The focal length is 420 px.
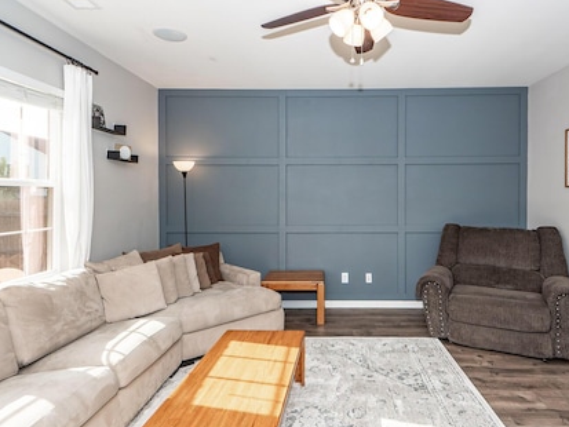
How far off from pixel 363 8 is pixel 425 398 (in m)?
2.33

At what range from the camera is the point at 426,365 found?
10.3 feet

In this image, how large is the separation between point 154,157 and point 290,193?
1615 mm

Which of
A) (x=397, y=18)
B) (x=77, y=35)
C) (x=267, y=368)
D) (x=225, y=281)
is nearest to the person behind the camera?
(x=267, y=368)

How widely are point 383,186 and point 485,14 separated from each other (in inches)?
91.9

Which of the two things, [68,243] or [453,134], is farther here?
[453,134]

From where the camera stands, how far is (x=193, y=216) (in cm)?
517

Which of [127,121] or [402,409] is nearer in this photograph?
[402,409]

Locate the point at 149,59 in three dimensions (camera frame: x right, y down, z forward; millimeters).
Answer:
(-1240, -1430, 4120)

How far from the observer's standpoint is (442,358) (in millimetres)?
3275

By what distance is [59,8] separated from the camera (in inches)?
123

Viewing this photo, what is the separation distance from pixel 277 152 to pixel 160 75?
1476mm

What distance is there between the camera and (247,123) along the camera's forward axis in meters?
5.08

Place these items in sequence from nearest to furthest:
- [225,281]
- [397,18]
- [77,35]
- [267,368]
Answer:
[267,368] → [397,18] → [77,35] → [225,281]

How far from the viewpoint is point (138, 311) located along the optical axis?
3179mm

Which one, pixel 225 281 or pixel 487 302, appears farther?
pixel 225 281

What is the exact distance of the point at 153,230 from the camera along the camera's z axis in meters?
5.03

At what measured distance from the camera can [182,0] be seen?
2879mm

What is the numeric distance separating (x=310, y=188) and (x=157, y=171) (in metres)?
1.82

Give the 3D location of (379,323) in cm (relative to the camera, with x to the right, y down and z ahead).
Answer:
(102, 117, 430)

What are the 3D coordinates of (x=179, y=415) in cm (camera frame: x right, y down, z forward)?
(-43, 85, 177)

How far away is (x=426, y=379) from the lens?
9.52 feet

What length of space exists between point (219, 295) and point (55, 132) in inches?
70.8
